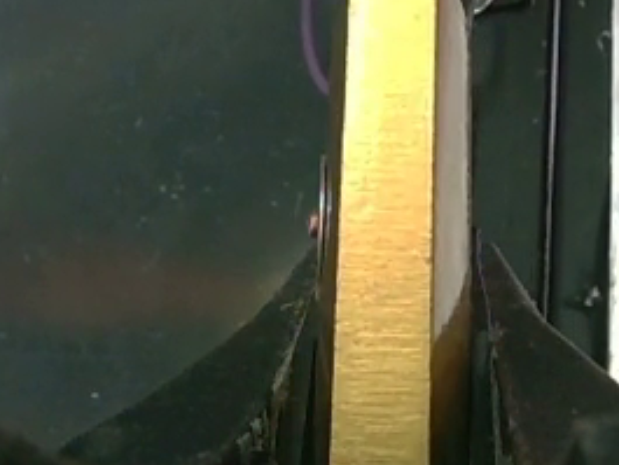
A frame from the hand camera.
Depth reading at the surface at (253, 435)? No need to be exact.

9 centimeters.

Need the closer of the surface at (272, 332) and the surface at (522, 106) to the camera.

The surface at (272, 332).

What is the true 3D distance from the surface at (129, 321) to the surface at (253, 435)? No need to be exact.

52 centimeters.

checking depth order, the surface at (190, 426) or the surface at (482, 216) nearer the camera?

The surface at (190, 426).

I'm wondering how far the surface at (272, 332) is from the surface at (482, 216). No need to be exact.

40 centimeters.

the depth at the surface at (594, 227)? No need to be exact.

46 centimeters.

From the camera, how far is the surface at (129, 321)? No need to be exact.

60 centimeters.

